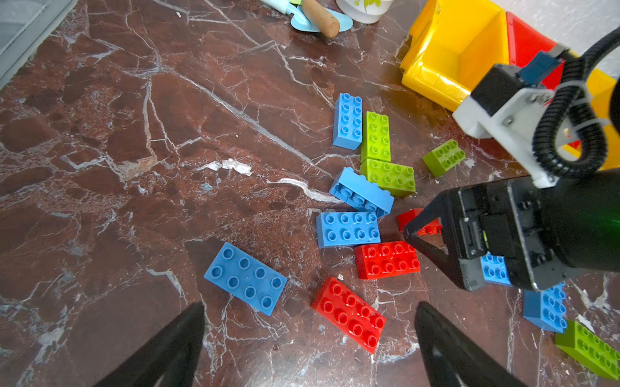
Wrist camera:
Which sits closer to the frame's left border: the blue brick at <237, 273> or the red lego at <339, 305>?
(A) the red lego
(B) the blue brick
=> B
If I want to set a napkin beside the blue brick at <237, 273> on the side away from the red lego at <339, 305>, which side of the blue brick at <237, 273> is that in the image, right or left?
(A) right
(B) left
=> B
